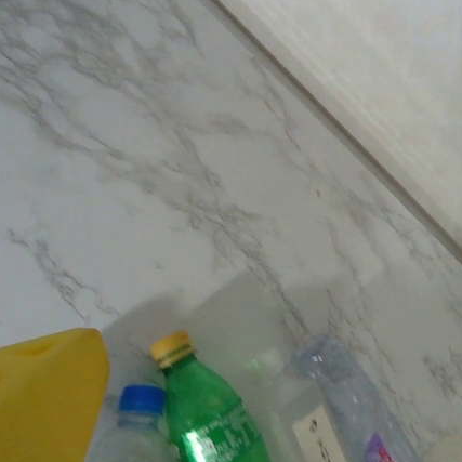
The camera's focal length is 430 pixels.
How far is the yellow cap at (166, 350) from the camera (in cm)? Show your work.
True size ~ 2.9 cm
Edge pixels: (153, 358), (190, 338)
Size in pixels = sqrt((190 - 153)**2 + (358 - 338)**2) = 42 px
Distance = focal length * true size / size in pixels = 430 * 2.9 / 42 = 29.7 cm
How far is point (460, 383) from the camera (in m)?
0.520
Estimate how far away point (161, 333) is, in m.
0.340
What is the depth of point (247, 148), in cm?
45.3
